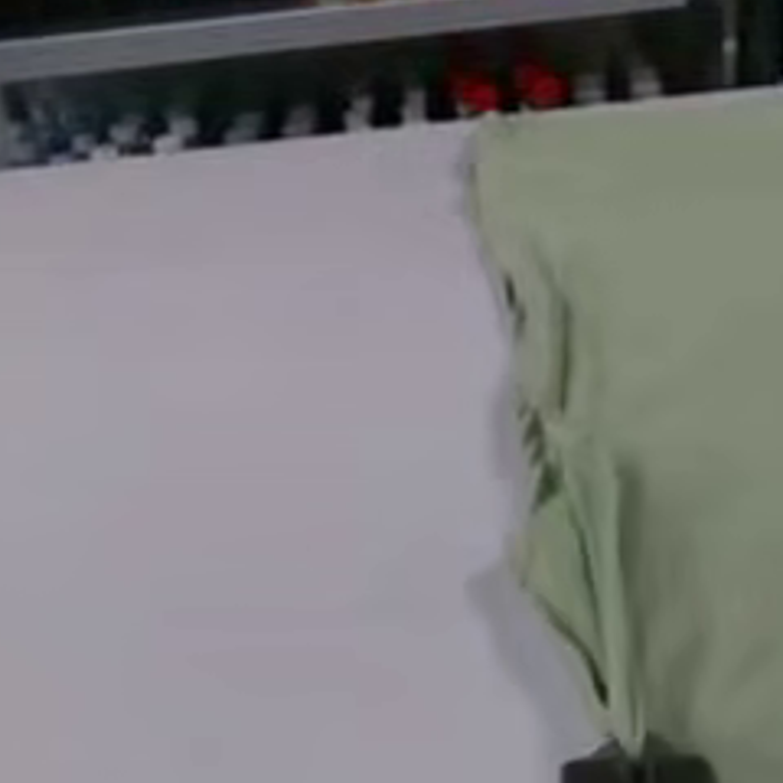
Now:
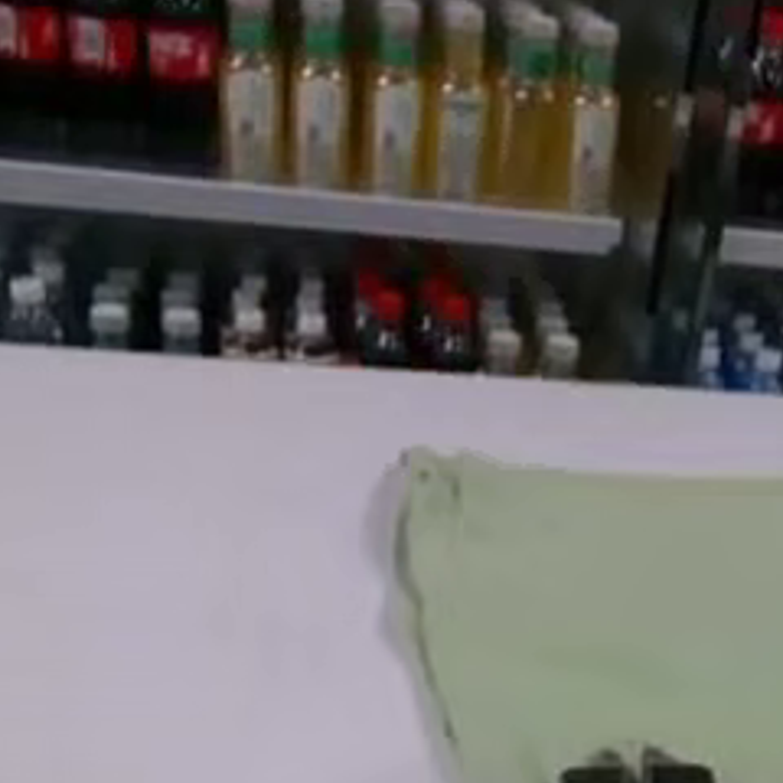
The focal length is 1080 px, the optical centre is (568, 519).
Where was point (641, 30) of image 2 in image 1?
out of view
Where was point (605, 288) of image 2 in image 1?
[699, 48]
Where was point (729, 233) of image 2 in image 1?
out of view
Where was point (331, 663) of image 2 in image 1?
[359, 332]
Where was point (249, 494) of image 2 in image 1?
[306, 235]
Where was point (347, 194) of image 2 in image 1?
out of view
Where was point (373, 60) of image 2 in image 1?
out of view
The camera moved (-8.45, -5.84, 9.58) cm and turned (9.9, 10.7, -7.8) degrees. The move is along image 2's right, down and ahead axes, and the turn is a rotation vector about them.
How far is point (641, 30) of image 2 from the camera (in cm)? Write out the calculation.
In image 1: out of view, so can't triangulate
Depth by eye ≈ 114.9 cm
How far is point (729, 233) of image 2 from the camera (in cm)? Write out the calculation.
In image 1: out of view, so can't triangulate
Depth by eye ≈ 121.6 cm
